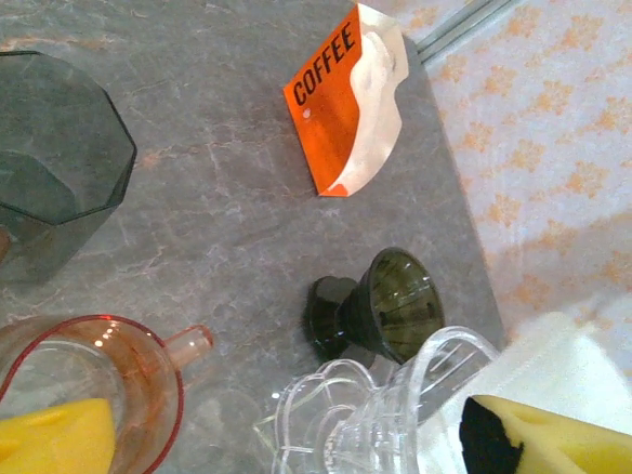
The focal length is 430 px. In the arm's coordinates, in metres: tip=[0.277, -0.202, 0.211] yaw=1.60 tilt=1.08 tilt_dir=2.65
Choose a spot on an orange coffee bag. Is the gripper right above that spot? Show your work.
Orange coffee bag: pixel (349, 100)
Spot straight below the gripper: (41, 437)
Error right in the image ~ 0.178 m
Error up in the image ~ 0.289 m
Image right, in the arm's axes = (cos(yaw), sin(yaw)) = (cos(1.60), sin(1.60)) = (-0.029, 1.000)
Image up, in the arm's axes = (-sin(yaw), cos(yaw)) = (-1.000, -0.029)
Move = error right * image right + error up * image up = 0.178 * (-0.029, 1.000) + 0.289 * (-1.000, -0.029) = (-0.294, 0.170) m
Target = tip + move = (0.277, -0.202) + (-0.294, 0.170) = (-0.017, -0.032) m
Length of the move = sqrt((-0.294)**2 + 0.170**2) = 0.340 m
Lined up (within 0.02 m)? 0.340 >= 0.02, so no
